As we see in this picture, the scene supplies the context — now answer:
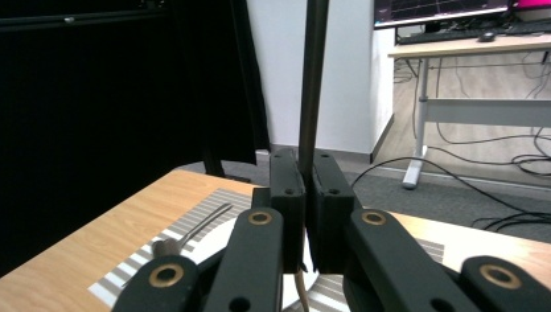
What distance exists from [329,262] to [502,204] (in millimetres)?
1682

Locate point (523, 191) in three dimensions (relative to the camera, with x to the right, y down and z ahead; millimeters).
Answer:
(1219, 172, 1403)

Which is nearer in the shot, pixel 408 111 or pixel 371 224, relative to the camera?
pixel 371 224

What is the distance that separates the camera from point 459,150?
6.009ft

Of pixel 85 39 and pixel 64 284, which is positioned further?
pixel 85 39

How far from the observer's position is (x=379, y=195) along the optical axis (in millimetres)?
1567

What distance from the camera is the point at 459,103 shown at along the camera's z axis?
5.181 feet

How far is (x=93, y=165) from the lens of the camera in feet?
3.811

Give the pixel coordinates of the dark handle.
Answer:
[312,82]

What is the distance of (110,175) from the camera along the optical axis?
1.230 m

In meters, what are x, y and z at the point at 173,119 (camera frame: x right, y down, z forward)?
(-0.530, -0.189, 1.491)

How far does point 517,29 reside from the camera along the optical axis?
1209 mm

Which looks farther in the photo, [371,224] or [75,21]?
[75,21]

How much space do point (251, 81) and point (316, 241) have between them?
1949mm

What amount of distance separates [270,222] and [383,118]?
85.14 inches

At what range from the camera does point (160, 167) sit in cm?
145.1

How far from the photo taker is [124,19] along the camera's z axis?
3.997 feet

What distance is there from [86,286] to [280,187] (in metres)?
0.504
